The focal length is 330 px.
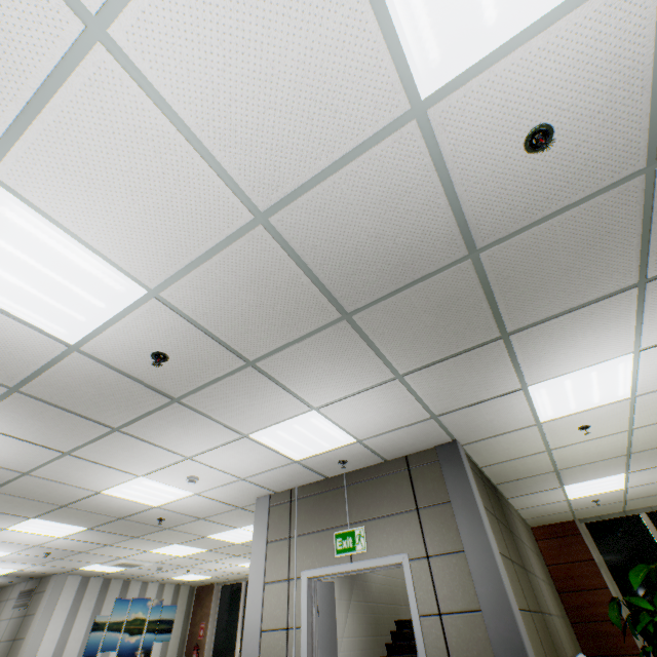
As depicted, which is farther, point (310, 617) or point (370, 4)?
point (310, 617)

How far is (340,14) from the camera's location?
1341 mm

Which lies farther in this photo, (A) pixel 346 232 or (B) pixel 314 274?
(B) pixel 314 274

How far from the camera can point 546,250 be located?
7.31ft

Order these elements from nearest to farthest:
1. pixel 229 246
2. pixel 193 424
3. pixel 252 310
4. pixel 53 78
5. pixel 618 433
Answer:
pixel 53 78 < pixel 229 246 < pixel 252 310 < pixel 193 424 < pixel 618 433

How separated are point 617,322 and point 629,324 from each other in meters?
0.13

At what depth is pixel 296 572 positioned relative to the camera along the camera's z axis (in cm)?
449

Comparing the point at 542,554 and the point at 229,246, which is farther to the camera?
the point at 542,554

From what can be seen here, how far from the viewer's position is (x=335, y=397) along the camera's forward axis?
343cm

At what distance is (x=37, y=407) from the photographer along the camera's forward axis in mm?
3273

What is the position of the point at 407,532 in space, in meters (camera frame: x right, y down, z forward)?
(0.96, 2.50, 4.03)

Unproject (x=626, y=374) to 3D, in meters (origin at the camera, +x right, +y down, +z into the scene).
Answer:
(3.07, 0.47, 3.38)

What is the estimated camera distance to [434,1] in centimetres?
133

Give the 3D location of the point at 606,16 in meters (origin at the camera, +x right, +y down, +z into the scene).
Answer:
(1.17, -1.31, 1.39)

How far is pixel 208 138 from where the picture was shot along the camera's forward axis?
5.37 ft

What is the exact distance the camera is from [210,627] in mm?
11336

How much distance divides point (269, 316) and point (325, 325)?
0.46m

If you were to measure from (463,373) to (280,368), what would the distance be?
178 cm

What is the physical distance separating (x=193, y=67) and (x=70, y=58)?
515mm

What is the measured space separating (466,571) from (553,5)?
451 cm

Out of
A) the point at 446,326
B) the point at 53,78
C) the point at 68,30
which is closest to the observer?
the point at 68,30

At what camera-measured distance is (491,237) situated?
213 cm

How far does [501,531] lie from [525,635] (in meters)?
1.51
